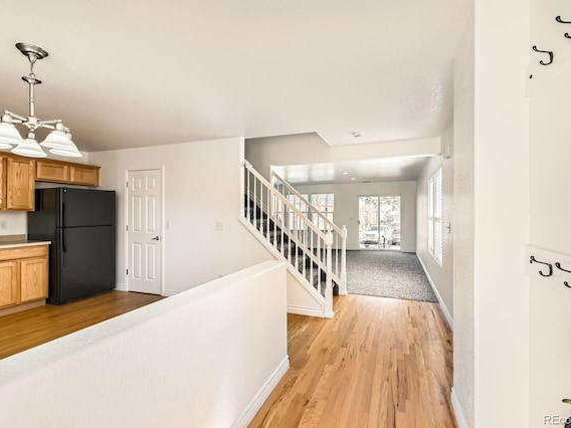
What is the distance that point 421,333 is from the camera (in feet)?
10.1

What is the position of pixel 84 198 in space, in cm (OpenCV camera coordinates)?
(-303, -24, 430)

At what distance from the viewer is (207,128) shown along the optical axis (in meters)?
3.60

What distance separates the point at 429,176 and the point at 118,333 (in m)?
5.63

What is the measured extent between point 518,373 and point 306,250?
2619 millimetres

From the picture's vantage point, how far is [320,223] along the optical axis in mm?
9277

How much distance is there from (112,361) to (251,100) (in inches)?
93.6

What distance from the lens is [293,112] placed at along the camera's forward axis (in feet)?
9.81

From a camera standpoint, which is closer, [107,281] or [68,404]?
[68,404]

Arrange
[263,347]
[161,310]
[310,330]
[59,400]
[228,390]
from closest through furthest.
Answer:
[59,400], [161,310], [228,390], [263,347], [310,330]

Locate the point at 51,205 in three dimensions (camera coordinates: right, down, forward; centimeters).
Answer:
(-335, -12, 408)

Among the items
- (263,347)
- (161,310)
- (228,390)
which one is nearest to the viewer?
(161,310)

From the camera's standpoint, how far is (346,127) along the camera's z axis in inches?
138

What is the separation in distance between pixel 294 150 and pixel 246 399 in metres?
3.87

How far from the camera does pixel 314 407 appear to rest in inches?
75.5

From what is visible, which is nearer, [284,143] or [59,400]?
[59,400]

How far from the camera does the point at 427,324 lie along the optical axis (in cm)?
332

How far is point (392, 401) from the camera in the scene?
1.98 m

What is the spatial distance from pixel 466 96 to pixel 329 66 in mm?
944

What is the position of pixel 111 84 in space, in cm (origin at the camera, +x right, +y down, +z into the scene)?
(-145, -108, 237)

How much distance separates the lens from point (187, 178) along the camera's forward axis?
4.38m

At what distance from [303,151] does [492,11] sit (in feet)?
11.6

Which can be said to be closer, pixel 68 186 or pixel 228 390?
pixel 228 390
